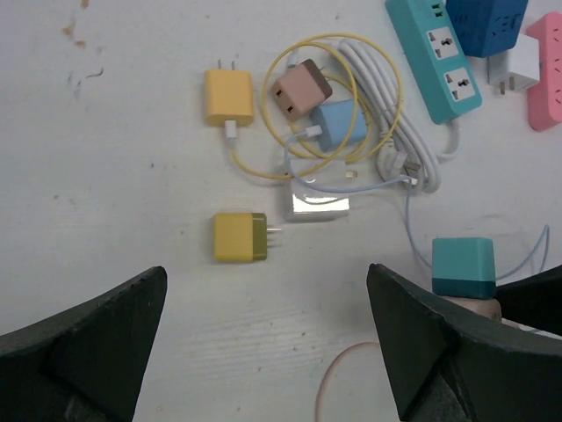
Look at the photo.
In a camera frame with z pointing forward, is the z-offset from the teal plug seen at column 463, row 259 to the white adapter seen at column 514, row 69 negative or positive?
positive

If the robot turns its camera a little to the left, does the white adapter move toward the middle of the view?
no

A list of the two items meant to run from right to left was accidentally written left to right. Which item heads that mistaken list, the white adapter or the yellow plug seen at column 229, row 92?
the yellow plug

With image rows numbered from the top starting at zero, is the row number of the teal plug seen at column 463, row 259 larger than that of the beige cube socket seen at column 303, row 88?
yes

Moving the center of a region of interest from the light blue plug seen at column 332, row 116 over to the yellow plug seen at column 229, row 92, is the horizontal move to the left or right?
left

